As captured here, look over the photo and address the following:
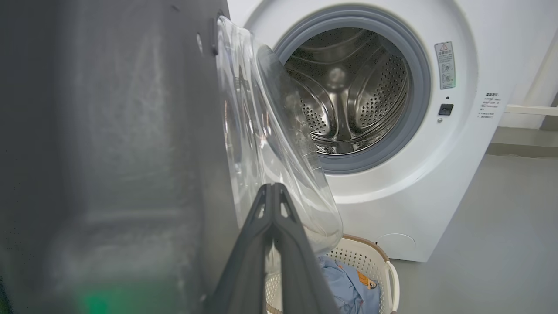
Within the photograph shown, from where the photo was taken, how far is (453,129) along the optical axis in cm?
40.3

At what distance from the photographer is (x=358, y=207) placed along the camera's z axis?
52.7cm

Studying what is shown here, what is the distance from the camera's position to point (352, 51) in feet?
1.258

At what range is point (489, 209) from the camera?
769mm

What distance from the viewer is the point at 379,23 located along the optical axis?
33.7cm

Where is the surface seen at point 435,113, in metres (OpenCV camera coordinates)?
(0.291, -0.078, 0.396)

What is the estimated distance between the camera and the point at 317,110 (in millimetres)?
471

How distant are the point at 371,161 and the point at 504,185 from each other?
34.56 inches

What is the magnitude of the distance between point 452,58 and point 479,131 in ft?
0.474

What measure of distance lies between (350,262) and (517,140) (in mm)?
1304

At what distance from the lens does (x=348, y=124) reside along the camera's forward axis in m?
0.473

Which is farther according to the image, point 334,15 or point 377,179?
point 377,179

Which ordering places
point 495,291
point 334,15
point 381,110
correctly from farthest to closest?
1. point 495,291
2. point 381,110
3. point 334,15

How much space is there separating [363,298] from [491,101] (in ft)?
1.437

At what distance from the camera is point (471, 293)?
20.61 inches

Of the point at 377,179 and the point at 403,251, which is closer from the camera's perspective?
the point at 377,179

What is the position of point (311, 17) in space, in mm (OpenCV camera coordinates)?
(52, -228, 351)

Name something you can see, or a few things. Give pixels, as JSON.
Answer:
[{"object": "glass", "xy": [270, 143]}]
